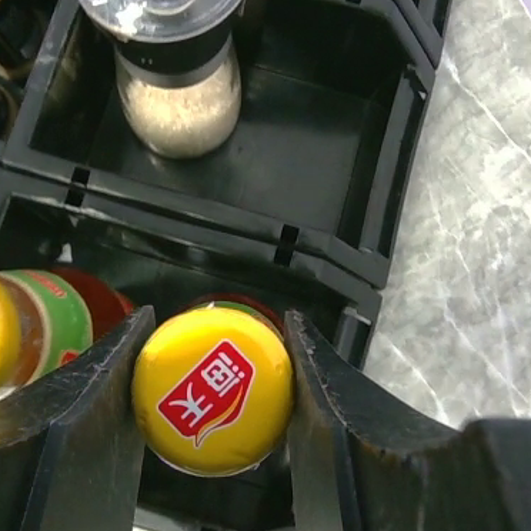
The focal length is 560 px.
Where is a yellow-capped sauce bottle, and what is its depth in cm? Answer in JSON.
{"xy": [214, 391], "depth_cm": 10.8}
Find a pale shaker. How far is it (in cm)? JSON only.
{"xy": [159, 2], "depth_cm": 18.4}
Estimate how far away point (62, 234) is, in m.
0.290
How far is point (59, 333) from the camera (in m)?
0.159
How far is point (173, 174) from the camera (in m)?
0.313
